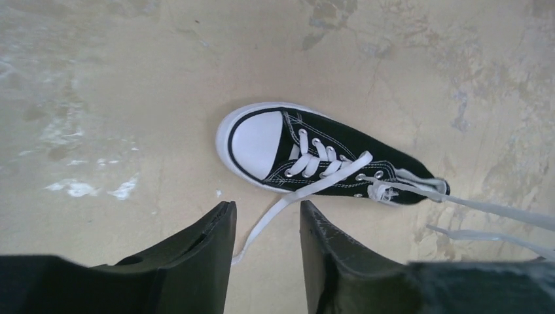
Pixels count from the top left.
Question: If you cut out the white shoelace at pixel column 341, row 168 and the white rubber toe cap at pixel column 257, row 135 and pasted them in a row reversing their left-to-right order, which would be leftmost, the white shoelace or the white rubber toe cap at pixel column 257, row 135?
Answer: the white shoelace

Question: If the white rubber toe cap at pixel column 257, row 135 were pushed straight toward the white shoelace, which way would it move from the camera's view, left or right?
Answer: right

